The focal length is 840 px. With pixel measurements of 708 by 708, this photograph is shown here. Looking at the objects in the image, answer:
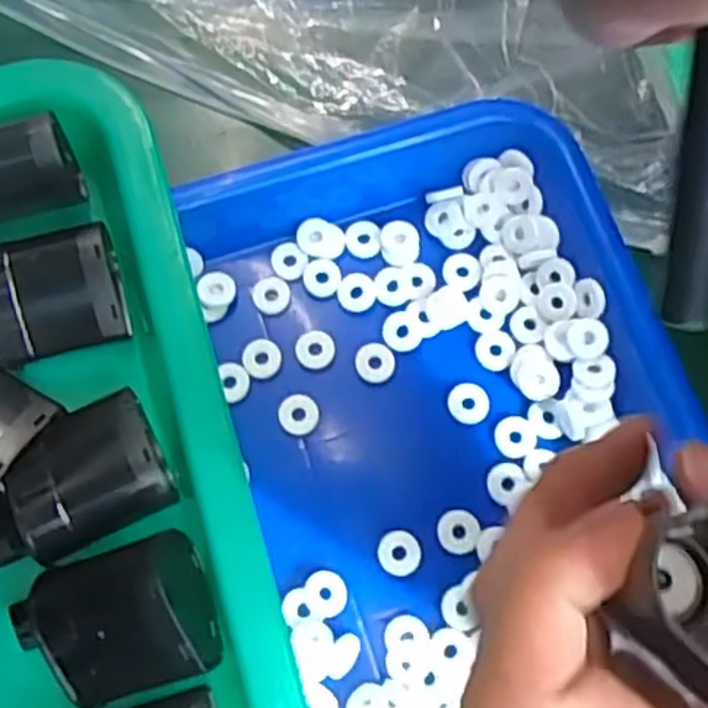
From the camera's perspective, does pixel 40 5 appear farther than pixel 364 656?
Yes

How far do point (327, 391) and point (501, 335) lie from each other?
2.51 inches

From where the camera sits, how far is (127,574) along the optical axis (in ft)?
0.746

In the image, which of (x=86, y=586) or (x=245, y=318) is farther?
(x=245, y=318)

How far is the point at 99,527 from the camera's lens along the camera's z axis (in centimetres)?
23.2

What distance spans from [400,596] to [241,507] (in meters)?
0.070

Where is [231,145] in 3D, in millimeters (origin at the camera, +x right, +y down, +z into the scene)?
(-48, -81, 323)

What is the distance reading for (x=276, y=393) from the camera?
286 millimetres

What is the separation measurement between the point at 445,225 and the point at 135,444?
13.8cm

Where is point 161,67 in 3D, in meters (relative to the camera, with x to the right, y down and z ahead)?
(-0.076, -0.113, 0.325)

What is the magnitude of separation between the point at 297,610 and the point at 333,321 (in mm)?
98

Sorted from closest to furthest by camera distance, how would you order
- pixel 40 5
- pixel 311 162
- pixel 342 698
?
pixel 342 698 < pixel 311 162 < pixel 40 5

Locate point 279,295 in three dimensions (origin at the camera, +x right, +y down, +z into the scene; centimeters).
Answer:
(-2.7, -2.1, 29.7)

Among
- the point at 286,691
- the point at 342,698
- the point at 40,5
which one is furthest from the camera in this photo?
the point at 40,5

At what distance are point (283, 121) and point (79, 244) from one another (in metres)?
0.104

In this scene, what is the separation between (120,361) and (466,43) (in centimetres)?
17.6

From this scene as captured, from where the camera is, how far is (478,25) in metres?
0.316

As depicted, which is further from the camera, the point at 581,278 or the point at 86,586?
the point at 581,278

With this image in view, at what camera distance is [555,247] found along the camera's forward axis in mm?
295

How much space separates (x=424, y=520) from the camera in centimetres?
27.6

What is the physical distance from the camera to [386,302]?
0.294 meters

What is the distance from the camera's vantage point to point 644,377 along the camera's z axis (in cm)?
27.9

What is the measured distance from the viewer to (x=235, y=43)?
31.8 cm
